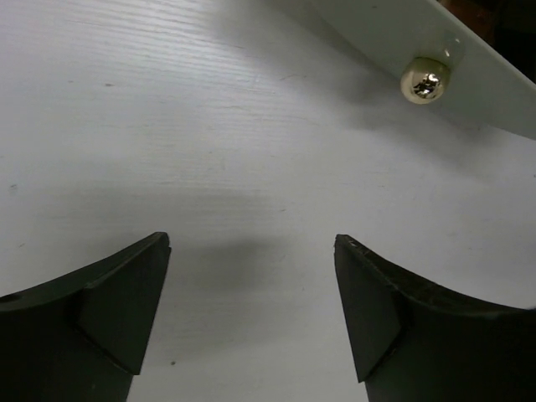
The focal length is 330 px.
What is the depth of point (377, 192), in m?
0.232
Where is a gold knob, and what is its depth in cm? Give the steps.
Pixel: (425, 79)
Edges: (404, 71), (444, 91)
Apparent size = √((444 − 404)² + (91 − 71)²) = 45 px
Physical size ≈ 2.2 cm
Distance = focal length × physical size ÷ apparent size = 330 × 2.2 ÷ 45 = 16.1 cm
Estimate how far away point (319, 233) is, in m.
0.228
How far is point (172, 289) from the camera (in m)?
0.210
